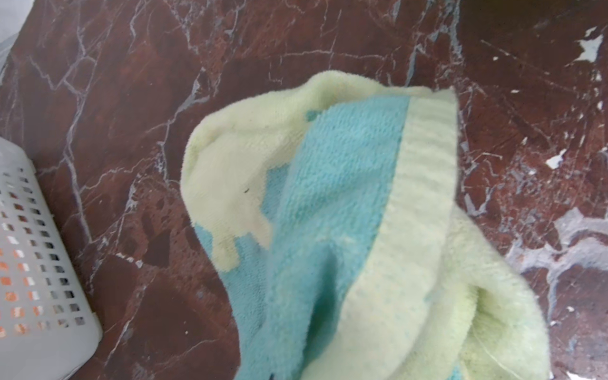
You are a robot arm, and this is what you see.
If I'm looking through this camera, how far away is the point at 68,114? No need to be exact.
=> 11 inches
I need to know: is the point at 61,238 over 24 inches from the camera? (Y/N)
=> N
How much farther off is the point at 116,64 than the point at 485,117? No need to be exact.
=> 4 inches
